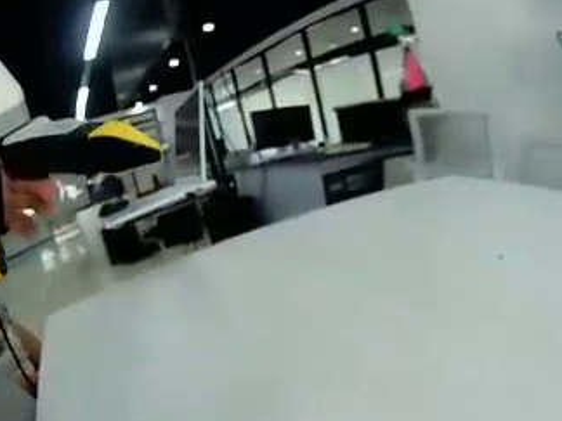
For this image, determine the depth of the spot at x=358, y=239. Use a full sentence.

The distance from the camera to the spot at x=358, y=239 comes out to 2.0 feet.

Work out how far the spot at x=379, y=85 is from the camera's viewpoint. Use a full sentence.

Seen from the camera, the spot at x=379, y=85 lies at a depth of 11.8 feet.

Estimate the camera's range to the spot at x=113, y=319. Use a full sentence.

The spot at x=113, y=319 lies at roughly 1.6 feet from the camera.

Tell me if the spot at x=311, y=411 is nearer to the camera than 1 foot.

Yes

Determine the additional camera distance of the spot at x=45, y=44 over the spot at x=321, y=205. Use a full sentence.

Measured from the camera, the spot at x=45, y=44 sits behind the spot at x=321, y=205 by 2.5 feet.

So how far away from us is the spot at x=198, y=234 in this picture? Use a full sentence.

The distance from the camera to the spot at x=198, y=234 comes out to 13.0 feet.

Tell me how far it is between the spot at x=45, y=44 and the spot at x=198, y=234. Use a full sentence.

Measured point to point, the spot at x=45, y=44 and the spot at x=198, y=234 are 9.4 feet apart.

